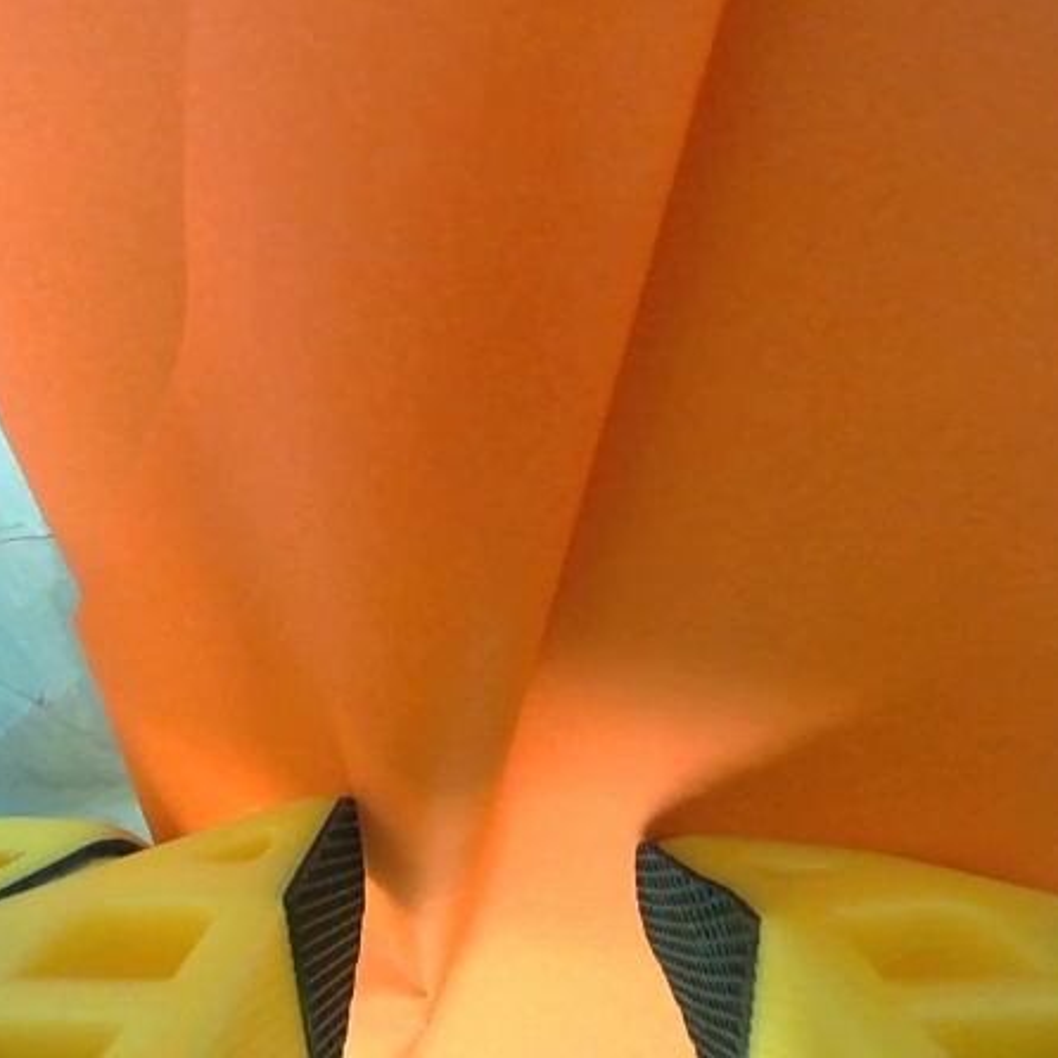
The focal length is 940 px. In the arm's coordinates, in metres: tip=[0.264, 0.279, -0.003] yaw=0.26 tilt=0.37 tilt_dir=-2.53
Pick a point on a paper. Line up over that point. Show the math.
Paper: pixel (594, 276)
Going straight down, the gripper lands at: (525, 843)
Error right in the image ≈ 0.004 m
Error up in the image ≈ 0.059 m
Image right, in the arm's axes = (cos(yaw), sin(yaw)) = (cos(0.26), sin(0.26)) = (0.966, 0.257)
Image up, in the arm's axes = (-sin(yaw), cos(yaw)) = (-0.257, 0.966)
Move = error right × image right + error up × image up = 0.004 × (0.966, 0.257) + 0.059 × (-0.257, 0.966) = (-0.011, 0.058) m
New position = tip + move = (0.264, 0.279) + (-0.011, 0.058) = (0.253, 0.337) m
Distance to move = √((-0.011)² + 0.058²) = 0.059 m
Lined up already (within 0.02 m)? 0.059 ≥ 0.02, so no
